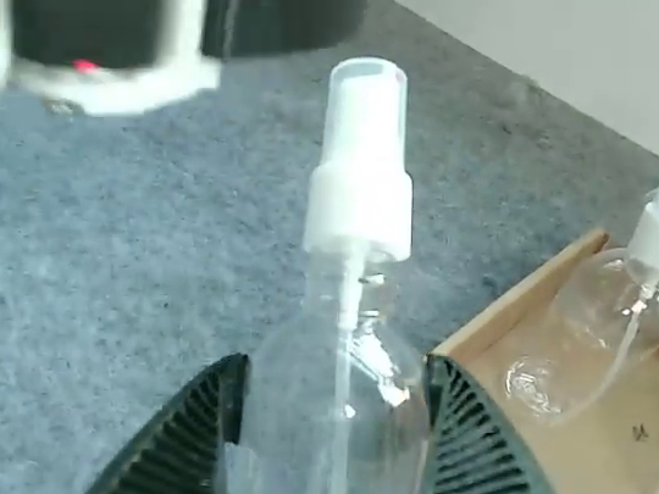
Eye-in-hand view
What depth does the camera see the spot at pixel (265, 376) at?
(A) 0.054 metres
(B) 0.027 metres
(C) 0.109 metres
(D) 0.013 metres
C
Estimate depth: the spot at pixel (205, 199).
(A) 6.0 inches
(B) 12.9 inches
B
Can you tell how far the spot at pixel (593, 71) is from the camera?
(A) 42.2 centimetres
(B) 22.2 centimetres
A
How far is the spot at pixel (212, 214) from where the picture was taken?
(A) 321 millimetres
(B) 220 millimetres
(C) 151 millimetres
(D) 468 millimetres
A
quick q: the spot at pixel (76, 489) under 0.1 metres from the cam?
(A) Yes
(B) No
B
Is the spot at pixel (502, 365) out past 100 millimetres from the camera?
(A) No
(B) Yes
B
